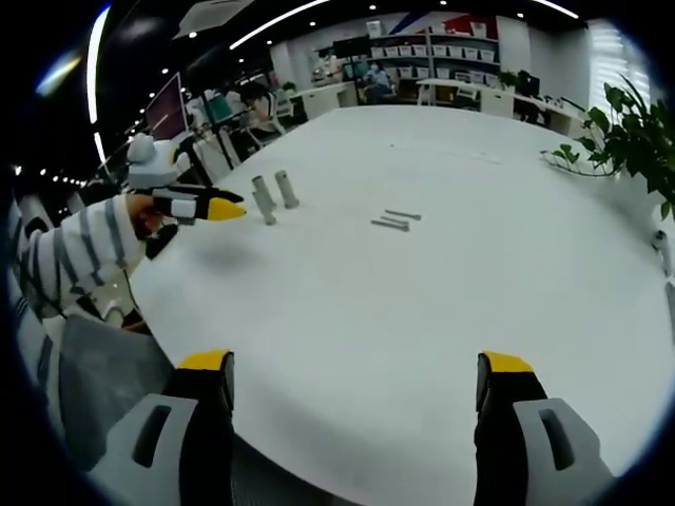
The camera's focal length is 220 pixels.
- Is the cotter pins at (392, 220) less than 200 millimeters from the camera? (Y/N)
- N.
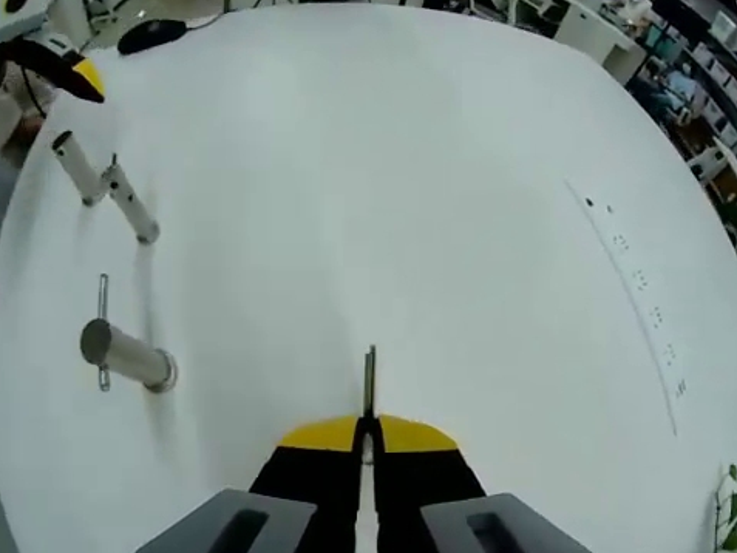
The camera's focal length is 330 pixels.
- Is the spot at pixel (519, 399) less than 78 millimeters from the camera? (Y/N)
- N.
